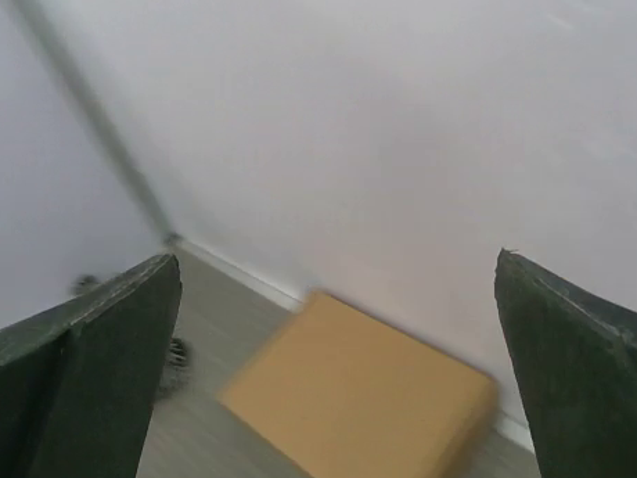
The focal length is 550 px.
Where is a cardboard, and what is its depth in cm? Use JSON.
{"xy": [380, 416], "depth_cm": 55.2}
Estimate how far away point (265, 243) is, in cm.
76.6
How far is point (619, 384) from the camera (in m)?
0.082
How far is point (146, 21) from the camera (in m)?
0.578
